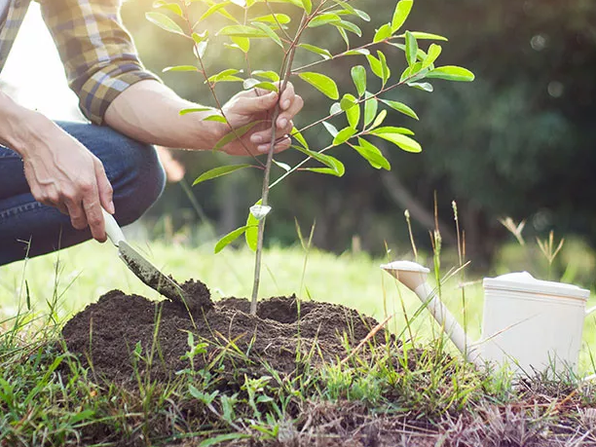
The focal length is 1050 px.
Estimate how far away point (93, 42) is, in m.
2.00
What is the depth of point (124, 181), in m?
1.98
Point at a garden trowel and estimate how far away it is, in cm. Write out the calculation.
Position in the image: (143, 265)
Opposite edges: (101, 209), (186, 307)
Size in pixels = √((186 - 101)² + (307 - 209)²) = 130 px
True size ≈ 19.3 cm
Distance = focal length · true size / size in pixels = 1050 · 19.3 / 130 = 155.9 cm
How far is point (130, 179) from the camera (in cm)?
199.0
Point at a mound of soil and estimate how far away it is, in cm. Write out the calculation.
Position in the image: (214, 333)
Opposite edges: (65, 336), (384, 333)
Size in pixels = √((384 - 65)² + (336 - 333)²) = 319 px
True size ≈ 46.7 cm
Distance = focal length · true size / size in pixels = 1050 · 46.7 / 319 = 153.7 cm
